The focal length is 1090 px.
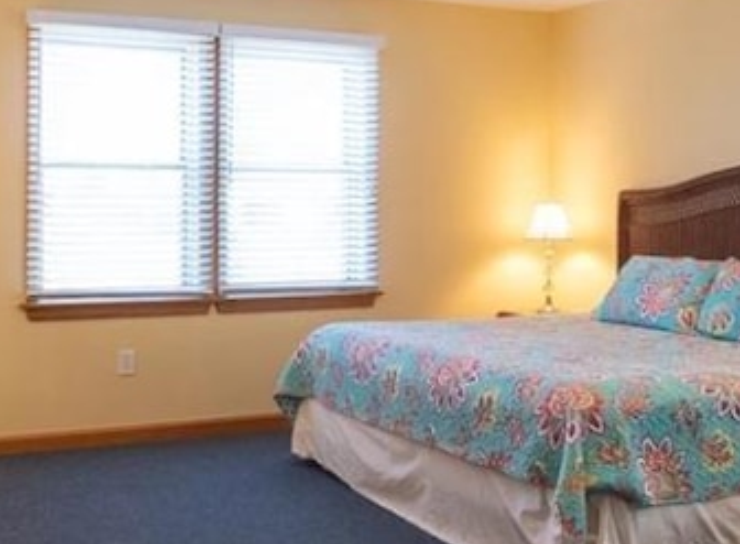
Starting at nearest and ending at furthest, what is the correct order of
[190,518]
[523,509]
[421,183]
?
[523,509], [190,518], [421,183]

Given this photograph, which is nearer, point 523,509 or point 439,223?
point 523,509

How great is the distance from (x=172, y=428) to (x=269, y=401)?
568mm

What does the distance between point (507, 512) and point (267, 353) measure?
2.61 metres

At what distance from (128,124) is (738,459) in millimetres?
3459

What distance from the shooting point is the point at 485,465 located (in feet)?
11.8

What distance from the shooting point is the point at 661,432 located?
10.9ft

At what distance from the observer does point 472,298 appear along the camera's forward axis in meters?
6.51

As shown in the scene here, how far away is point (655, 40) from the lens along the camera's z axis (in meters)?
5.88

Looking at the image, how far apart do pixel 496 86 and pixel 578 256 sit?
3.63ft

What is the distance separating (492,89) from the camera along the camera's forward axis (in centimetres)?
652

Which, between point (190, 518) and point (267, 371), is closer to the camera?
point (190, 518)

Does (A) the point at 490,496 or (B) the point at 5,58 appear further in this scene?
(B) the point at 5,58

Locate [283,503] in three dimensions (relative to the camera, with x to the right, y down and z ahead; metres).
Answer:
(-0.36, 0.95, 4.42)

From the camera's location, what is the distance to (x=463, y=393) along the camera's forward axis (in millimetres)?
3786

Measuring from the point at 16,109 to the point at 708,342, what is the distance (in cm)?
336

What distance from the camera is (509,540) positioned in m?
3.59

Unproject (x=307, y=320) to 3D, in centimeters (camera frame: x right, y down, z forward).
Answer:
(-35, 27, 606)

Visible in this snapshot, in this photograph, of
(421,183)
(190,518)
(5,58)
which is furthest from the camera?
(421,183)

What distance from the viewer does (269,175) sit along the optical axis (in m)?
5.93

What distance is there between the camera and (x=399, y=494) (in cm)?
427

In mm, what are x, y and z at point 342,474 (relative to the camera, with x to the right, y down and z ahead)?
(-120, 884, 4722)

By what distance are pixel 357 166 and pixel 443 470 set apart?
2578 mm
